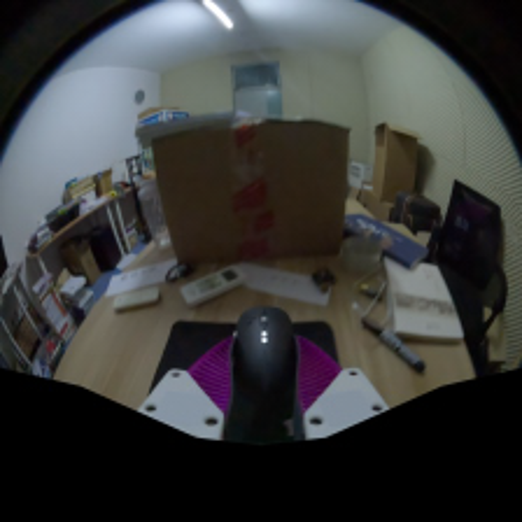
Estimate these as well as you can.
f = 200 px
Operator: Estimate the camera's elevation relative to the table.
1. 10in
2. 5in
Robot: 1.
